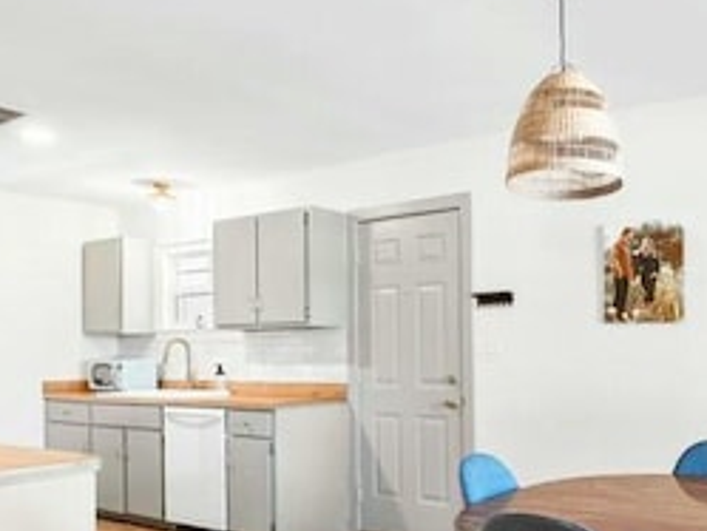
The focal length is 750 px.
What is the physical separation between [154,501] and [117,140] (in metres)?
2.30

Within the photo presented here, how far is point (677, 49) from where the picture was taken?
299cm

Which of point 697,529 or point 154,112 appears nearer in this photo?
point 697,529

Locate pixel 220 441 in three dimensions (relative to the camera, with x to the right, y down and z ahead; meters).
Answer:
(-0.78, 1.10, 4.68)

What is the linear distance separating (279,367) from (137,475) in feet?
3.84

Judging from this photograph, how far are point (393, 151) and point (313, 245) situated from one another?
30.0 inches

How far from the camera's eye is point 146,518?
512cm

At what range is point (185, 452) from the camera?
4.89 metres

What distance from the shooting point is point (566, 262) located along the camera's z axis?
3.89 m

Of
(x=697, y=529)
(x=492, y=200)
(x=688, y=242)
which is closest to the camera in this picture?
(x=697, y=529)

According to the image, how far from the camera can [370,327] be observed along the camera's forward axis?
483cm

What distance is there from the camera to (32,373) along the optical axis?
597cm

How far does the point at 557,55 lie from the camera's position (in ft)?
10.2

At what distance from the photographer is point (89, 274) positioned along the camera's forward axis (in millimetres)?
6275

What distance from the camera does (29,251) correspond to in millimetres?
6072

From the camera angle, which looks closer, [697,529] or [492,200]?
[697,529]

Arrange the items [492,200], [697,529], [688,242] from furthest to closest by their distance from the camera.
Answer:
[492,200], [688,242], [697,529]

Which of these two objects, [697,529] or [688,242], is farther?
[688,242]

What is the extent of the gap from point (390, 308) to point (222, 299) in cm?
121

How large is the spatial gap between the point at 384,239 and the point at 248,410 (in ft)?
4.42

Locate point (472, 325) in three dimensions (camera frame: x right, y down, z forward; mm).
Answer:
(713, 357, 4240)

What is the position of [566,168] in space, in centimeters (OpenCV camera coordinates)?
(64, -28, 217)

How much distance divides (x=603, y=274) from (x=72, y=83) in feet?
8.69
